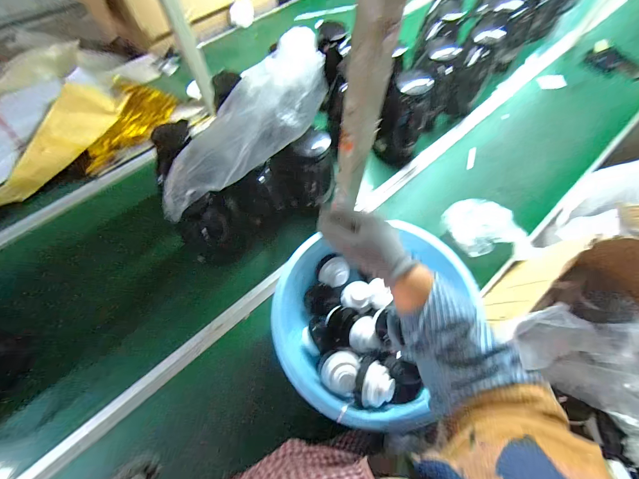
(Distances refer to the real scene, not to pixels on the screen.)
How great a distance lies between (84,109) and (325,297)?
87.0 cm

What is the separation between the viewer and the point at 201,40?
39.66 inches

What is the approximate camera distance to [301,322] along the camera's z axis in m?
0.575

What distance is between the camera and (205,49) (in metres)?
1.020

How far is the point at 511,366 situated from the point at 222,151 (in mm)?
494

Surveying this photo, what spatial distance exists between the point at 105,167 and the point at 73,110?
17.5cm

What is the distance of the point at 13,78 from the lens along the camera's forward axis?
76.6cm

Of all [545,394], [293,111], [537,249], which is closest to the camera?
[545,394]

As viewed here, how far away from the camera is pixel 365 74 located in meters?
0.296

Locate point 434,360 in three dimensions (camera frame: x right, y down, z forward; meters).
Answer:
(0.130, 0.137, 0.315)

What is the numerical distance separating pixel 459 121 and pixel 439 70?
9.70 inches

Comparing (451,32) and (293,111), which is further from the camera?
(451,32)

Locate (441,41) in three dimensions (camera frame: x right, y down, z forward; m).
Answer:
(0.349, -0.567, 0.798)

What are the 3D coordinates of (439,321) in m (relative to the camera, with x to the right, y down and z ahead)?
(0.135, 0.092, 0.312)

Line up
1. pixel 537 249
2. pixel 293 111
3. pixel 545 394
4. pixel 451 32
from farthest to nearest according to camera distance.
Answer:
pixel 451 32 → pixel 537 249 → pixel 293 111 → pixel 545 394

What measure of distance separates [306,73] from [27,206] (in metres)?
0.803

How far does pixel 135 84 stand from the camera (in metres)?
0.848

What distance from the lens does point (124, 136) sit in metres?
0.743

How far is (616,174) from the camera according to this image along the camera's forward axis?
0.765 m

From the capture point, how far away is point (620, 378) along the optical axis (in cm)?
55.2

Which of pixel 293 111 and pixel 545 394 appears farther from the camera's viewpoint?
pixel 293 111

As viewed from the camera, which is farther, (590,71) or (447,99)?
(590,71)

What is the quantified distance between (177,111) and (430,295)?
34.54 inches
